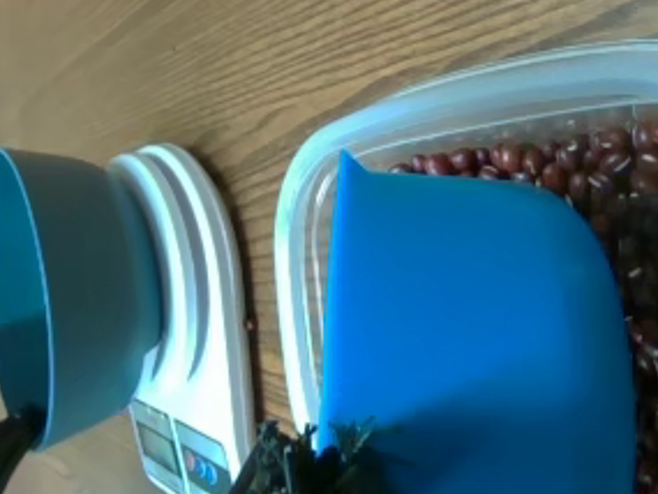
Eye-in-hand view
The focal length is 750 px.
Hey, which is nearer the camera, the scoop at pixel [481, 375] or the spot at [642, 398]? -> the scoop at pixel [481, 375]
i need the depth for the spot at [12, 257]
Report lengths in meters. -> 0.473 meters
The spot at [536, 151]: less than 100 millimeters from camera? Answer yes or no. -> no
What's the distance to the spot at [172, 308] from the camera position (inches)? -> 15.4 inches
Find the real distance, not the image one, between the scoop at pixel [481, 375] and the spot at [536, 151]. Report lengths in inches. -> 3.4 inches
